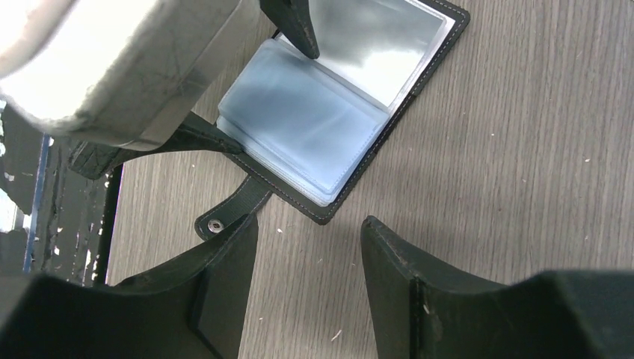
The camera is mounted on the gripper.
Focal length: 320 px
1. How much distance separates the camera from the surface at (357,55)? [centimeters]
20.5 cm from the camera.
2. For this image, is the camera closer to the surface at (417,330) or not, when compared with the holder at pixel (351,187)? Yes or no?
Yes.
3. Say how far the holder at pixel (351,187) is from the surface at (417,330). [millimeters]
Straight line: 139 mm.
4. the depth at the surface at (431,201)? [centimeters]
That's 19.9 cm.
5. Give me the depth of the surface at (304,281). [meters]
About 0.212 m from the camera.
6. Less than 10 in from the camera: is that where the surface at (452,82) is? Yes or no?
Yes.
